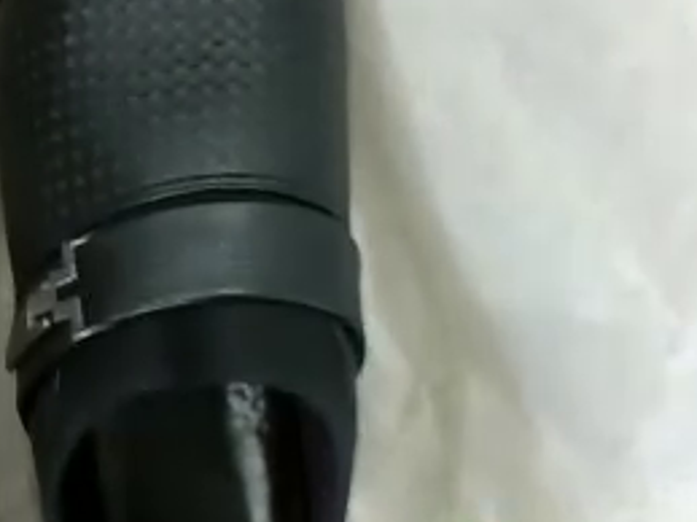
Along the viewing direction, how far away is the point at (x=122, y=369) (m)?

0.189m.

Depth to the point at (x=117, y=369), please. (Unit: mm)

190mm.

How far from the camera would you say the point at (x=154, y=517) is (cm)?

20.6cm.

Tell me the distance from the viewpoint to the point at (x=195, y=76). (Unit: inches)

7.8in.

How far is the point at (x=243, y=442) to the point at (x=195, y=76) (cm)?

7.8cm.

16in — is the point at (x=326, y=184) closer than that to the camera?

Yes.

